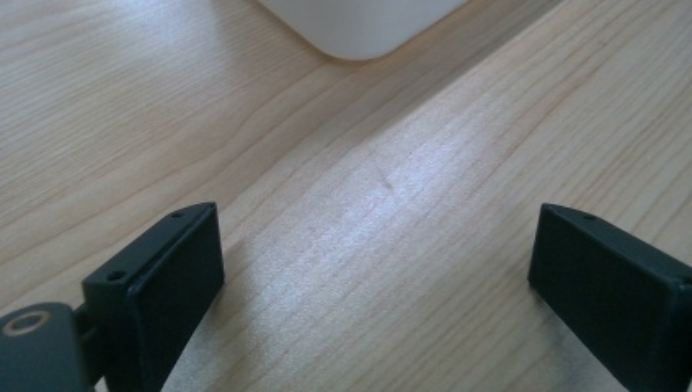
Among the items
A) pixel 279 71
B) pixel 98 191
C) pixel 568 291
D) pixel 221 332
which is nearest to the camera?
pixel 568 291

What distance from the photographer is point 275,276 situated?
10.5cm

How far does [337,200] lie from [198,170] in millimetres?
50

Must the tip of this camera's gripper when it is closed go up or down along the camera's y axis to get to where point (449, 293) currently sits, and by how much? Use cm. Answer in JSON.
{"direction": "down", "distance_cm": 2.0}

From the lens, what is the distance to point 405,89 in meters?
0.137

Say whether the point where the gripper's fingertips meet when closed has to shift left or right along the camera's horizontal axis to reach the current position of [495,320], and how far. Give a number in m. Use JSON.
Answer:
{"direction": "right", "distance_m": 0.032}

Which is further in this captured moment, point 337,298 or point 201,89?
point 201,89

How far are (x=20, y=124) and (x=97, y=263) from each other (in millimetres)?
72

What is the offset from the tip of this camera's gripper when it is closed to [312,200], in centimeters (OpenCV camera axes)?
(-2.1, -0.6, 0.3)

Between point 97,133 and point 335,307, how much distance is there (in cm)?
11.0

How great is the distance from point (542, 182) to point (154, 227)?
115mm

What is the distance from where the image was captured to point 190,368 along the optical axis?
0.094 m

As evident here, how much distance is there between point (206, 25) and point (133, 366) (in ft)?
0.476

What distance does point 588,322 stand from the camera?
2.86 inches

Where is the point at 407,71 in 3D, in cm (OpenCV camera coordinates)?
(2.4, -5.0, 14.1)

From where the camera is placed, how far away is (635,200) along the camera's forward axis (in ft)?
0.371

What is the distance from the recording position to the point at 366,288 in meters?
0.103

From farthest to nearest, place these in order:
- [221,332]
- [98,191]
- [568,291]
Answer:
1. [98,191]
2. [221,332]
3. [568,291]

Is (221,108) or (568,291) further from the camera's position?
(221,108)

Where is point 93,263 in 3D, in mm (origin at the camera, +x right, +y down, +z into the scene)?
(-78, 21, 108)

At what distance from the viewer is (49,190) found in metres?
0.120

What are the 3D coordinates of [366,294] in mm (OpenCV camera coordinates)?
(6, 28, 102)

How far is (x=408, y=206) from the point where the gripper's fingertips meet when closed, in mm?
11

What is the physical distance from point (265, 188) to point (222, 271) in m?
0.031

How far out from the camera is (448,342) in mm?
95

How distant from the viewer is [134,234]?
11.2 centimetres
